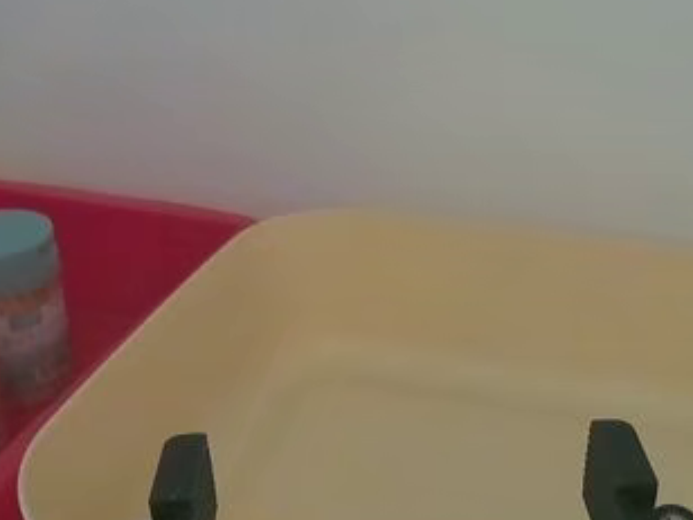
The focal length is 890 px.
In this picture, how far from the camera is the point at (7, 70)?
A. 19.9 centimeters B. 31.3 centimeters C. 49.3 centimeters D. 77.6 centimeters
C
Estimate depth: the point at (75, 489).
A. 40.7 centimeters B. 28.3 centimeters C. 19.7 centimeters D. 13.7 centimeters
B
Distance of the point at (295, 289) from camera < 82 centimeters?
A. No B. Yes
B
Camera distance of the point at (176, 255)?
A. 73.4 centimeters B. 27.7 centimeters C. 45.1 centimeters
C
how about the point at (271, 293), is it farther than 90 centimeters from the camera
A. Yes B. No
B
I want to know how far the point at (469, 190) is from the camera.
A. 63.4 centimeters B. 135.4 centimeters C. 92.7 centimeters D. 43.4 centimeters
D
